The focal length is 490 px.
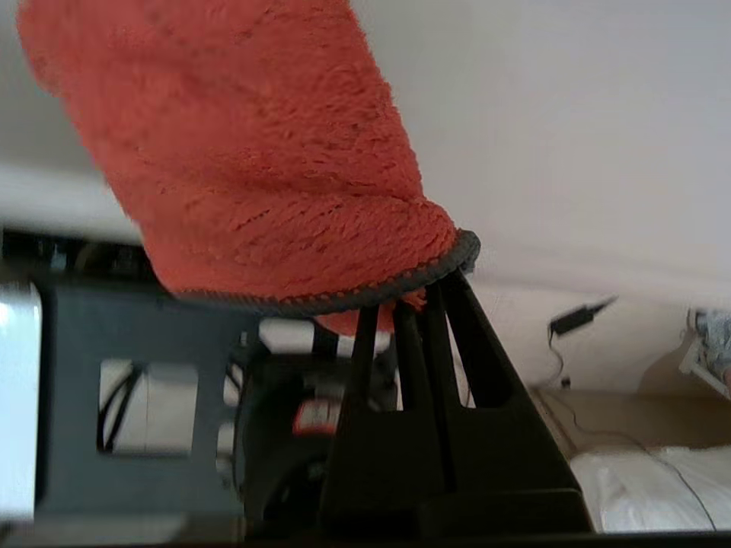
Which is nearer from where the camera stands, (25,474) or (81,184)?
(81,184)

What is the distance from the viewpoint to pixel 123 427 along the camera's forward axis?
0.329 meters

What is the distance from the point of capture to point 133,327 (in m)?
0.297

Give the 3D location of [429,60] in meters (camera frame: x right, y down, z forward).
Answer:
(0.028, -0.093, 0.213)

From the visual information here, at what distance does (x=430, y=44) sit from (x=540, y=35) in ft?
0.160

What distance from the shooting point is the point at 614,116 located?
231 mm

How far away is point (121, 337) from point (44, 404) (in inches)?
2.57

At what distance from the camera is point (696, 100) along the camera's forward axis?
9.14 inches

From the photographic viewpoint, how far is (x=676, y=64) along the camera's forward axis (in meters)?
0.223

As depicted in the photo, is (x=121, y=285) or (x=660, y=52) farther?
(x=121, y=285)

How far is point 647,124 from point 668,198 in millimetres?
44

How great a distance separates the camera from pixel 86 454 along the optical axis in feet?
1.053

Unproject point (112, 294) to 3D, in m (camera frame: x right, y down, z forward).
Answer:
(-0.146, 0.012, 0.287)

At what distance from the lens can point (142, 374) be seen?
31.4 cm

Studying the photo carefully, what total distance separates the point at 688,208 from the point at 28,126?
323 mm

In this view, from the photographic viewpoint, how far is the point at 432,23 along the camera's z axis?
206mm

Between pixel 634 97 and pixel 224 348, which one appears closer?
pixel 634 97

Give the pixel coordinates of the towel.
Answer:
(253, 151)
